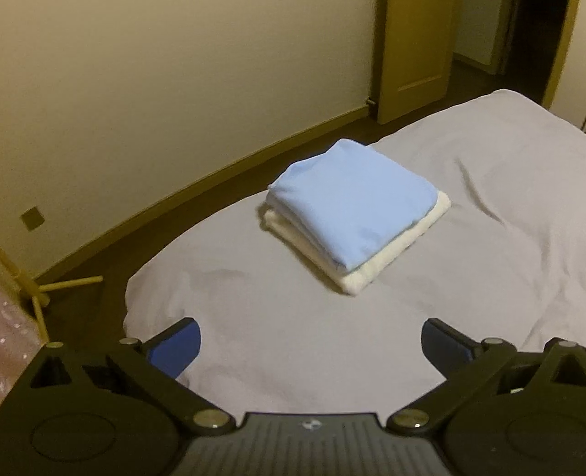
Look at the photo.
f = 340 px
[INFO] estimated depth of the grey bedsheet at (523, 222) (cm): 65.4
[INFO] distance camera to the light-blue folded garment at (354, 206) (cm): 58.9
[INFO] 3D distance between the spot at (226, 403) and the grey bedsheet at (523, 222) (cm): 71.3
